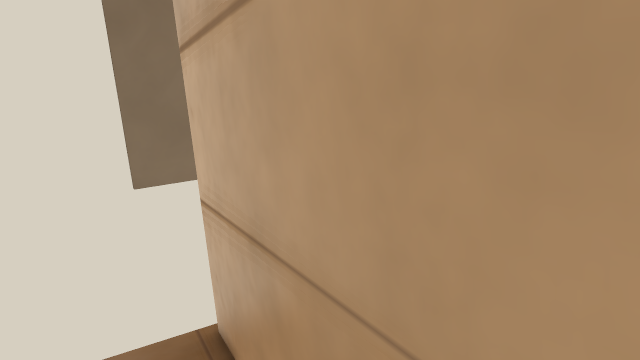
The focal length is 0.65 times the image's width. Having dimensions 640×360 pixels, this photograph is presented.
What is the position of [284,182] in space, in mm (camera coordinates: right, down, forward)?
(-38, 3, 449)

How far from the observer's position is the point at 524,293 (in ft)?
0.67

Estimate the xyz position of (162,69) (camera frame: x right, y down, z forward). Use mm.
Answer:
(-1053, -738, 2799)

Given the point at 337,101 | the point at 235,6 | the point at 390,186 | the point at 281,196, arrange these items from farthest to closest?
1. the point at 235,6
2. the point at 281,196
3. the point at 337,101
4. the point at 390,186

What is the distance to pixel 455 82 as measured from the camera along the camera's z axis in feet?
0.72

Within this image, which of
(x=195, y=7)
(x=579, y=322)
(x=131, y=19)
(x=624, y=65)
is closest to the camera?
(x=624, y=65)

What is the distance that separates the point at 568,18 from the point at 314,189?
0.26 meters

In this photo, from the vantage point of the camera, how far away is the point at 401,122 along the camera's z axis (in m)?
0.26

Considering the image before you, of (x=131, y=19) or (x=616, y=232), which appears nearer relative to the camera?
(x=616, y=232)

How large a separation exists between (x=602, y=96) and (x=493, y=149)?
55 mm

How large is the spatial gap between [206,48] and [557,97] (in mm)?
565

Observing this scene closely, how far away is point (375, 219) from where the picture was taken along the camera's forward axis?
30.6 cm

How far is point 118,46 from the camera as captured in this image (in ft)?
8.73

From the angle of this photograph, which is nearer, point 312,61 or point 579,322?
point 579,322

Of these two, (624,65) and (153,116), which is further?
(153,116)

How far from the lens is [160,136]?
2.85 metres

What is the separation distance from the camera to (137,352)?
872mm

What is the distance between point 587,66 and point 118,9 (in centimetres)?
300.9

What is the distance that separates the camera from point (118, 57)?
266.8 cm

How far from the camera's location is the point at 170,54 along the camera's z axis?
9.222 feet

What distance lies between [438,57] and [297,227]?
0.839ft

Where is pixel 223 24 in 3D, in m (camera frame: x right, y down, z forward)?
(-0.126, -0.203, 0.547)

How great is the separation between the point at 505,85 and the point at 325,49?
0.17m
